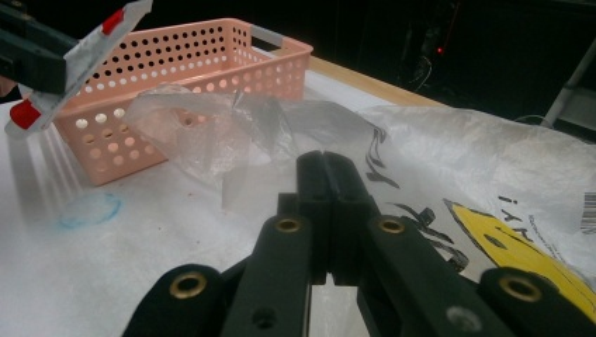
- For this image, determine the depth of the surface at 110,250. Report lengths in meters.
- around 0.238 m
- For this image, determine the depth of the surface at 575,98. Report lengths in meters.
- around 1.280 m
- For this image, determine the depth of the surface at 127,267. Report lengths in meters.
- around 0.226 m
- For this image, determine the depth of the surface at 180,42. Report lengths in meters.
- around 0.474 m
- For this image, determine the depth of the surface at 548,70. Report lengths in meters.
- around 1.326 m
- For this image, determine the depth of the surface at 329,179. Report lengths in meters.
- around 0.092 m
